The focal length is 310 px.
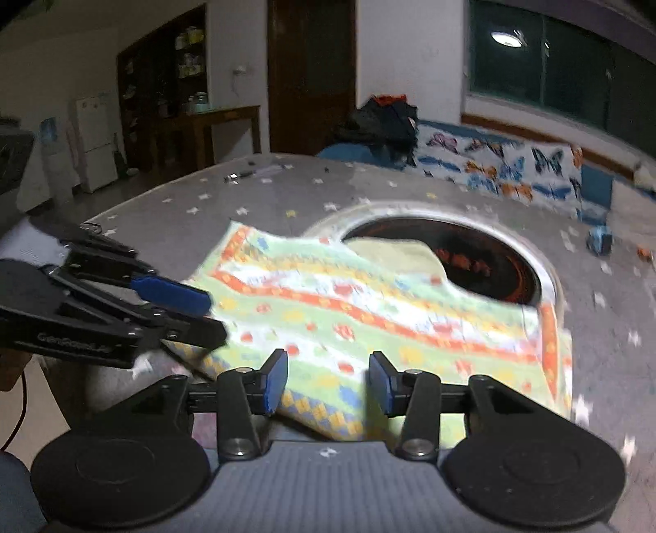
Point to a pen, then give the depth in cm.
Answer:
(254,172), 62.1 cm

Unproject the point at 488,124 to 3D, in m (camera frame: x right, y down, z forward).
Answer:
(1.199, -1.198, 1.838)

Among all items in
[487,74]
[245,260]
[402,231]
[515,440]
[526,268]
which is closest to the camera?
[515,440]

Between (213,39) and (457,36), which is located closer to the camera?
(457,36)

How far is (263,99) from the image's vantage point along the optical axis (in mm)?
2433

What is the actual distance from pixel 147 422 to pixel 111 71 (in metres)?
5.255

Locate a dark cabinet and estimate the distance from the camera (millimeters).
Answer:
[164,90], 2979 millimeters

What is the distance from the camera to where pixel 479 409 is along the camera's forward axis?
0.066 m

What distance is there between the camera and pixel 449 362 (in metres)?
0.181

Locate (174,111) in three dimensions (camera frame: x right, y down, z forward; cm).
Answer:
(-195.8, -219.6, 307.3)

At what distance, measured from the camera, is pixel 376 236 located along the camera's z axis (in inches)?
14.79

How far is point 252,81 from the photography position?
236.6 cm

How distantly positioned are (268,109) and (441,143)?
165.4 cm

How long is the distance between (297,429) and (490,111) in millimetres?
2739

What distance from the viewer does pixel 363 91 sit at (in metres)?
2.000

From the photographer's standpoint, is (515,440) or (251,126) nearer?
(515,440)

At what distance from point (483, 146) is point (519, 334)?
6.125 ft

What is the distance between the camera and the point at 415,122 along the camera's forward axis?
182.8 cm

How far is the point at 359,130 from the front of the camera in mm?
1521
